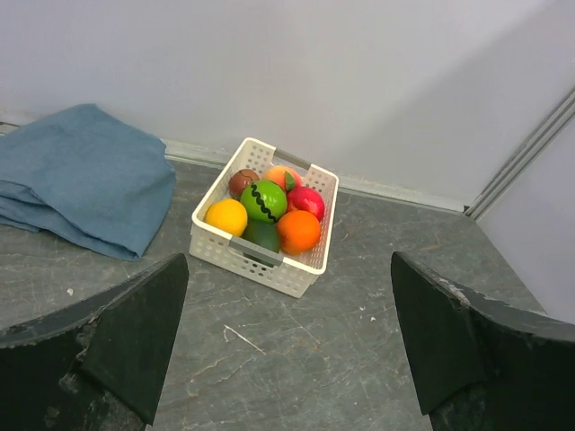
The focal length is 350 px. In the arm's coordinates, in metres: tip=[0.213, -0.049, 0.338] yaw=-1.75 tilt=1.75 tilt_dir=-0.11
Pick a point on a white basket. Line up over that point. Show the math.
White basket: pixel (260, 269)
Where the gripper would land: below the image
Gap right in the image ≈ 0.062 m
Gap up in the image ≈ 0.258 m
Image right, in the arm's axes = (cos(yaw), sin(yaw)) = (cos(-1.75), sin(-1.75)) = (-0.178, -0.984)
Image up, in the arm's axes = (-sin(yaw), cos(yaw)) = (0.984, -0.178)
Move = gap right × image right + gap up × image up = 0.062 × (-0.178, -0.984) + 0.258 × (0.984, -0.178) = (0.243, -0.107) m
New position = tip + move = (0.213, -0.049) + (0.243, -0.107) = (0.456, -0.156) m
Length of the move = √(0.243² + (-0.107)²) = 0.266 m
Already lined up (within 0.02 m)? 0.266 ≥ 0.02, so no
